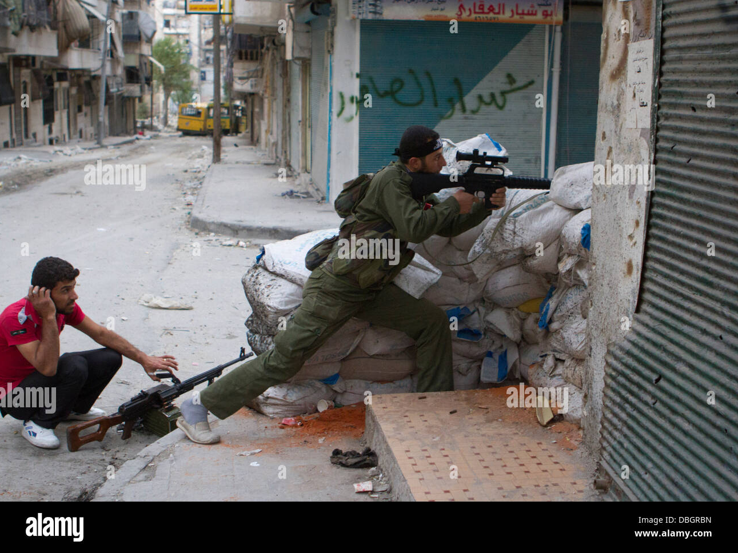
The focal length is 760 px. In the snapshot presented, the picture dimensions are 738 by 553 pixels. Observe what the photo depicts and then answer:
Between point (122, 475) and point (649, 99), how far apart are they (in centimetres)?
265

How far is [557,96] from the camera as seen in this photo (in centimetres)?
1092

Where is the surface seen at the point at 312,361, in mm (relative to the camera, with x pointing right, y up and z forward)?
(-291, -441, 3922)

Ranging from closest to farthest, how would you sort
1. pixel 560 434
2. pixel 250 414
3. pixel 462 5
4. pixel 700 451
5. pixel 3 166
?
pixel 700 451, pixel 560 434, pixel 250 414, pixel 462 5, pixel 3 166

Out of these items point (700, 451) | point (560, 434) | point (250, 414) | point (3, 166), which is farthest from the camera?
point (3, 166)

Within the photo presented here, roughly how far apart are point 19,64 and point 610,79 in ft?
99.2

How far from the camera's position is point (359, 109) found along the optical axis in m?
10.5

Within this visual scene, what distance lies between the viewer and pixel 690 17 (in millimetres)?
2393

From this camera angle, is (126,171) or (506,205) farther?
(126,171)

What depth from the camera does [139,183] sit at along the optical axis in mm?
17045

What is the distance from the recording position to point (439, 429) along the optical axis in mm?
3377

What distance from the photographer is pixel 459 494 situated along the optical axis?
110 inches

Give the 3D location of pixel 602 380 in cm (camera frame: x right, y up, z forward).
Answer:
(92, -41, 297)

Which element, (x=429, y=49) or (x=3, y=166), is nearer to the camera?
(x=429, y=49)

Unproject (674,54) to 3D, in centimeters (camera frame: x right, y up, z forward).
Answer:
(100, 73, 248)

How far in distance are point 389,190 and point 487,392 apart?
3.84 feet

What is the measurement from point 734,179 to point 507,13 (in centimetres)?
880

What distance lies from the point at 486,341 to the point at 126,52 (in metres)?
51.5

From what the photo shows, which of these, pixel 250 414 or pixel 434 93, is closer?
pixel 250 414

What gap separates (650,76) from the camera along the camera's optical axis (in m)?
2.61

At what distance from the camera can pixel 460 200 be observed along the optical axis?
345 centimetres

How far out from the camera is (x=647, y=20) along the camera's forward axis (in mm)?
2639

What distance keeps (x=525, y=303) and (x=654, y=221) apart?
1.43 meters
